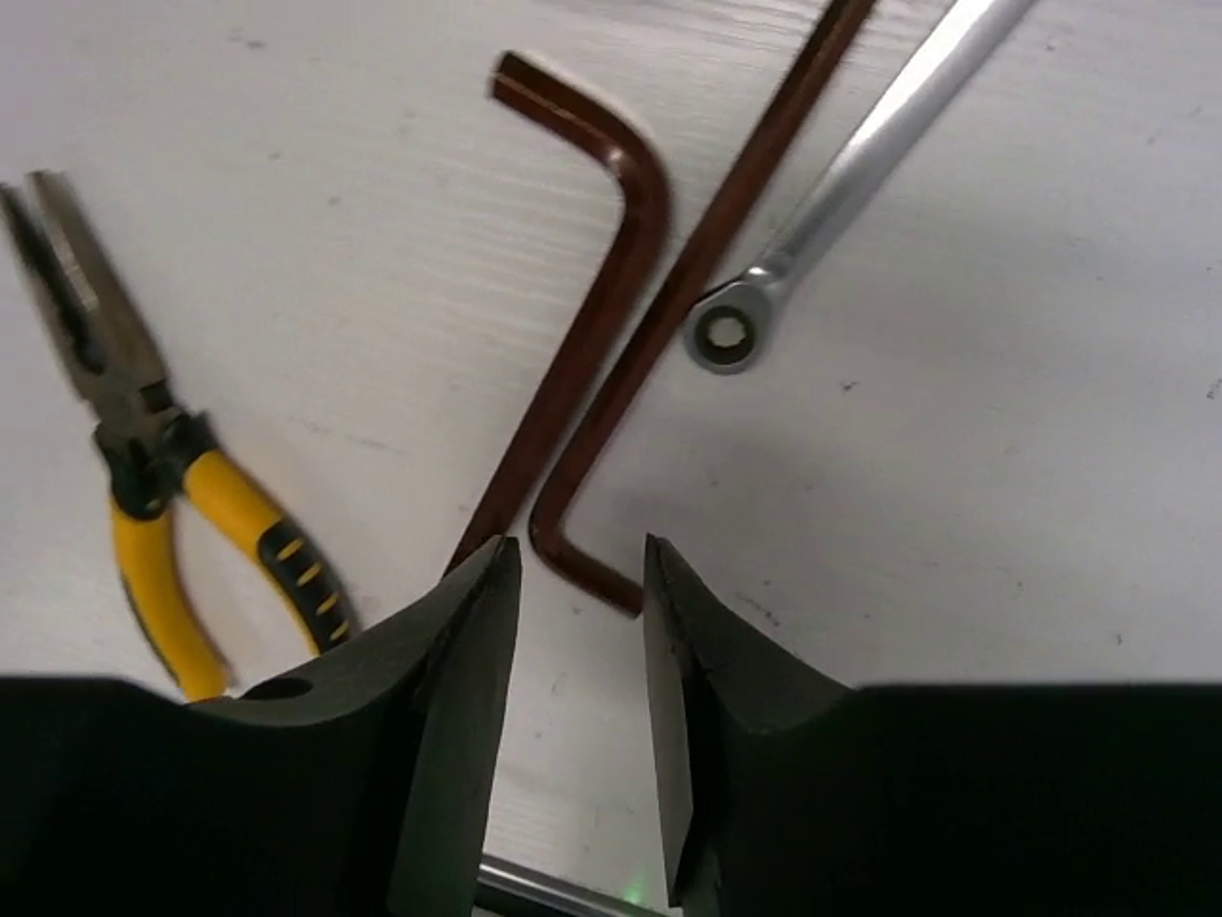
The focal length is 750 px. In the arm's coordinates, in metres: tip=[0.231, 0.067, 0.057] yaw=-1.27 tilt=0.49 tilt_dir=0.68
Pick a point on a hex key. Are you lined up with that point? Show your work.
Hex key: pixel (808, 77)
Spot straight below the gripper: (623, 459)
Offset right in the picture ≈ 0.037 m
Offset up in the picture ≈ 0.086 m
Picture right, in the arm's axes = (cos(yaw), sin(yaw)) = (cos(-1.27), sin(-1.27)) = (0.296, -0.955)
Picture up, in the arm's axes = (-sin(yaw), cos(yaw)) = (0.955, 0.296)
Move = offset right · picture right + offset up · picture up = 0.037 · (0.296, -0.955) + 0.086 · (0.955, 0.296) = (0.093, -0.010) m
Target = tip + move = (0.231, 0.067) + (0.093, -0.010) = (0.324, 0.057) m
Length of the move = √(0.093² + (-0.010)²) = 0.094 m
Lined up (within 0.02 m)? 0.094 ≥ 0.02, so no
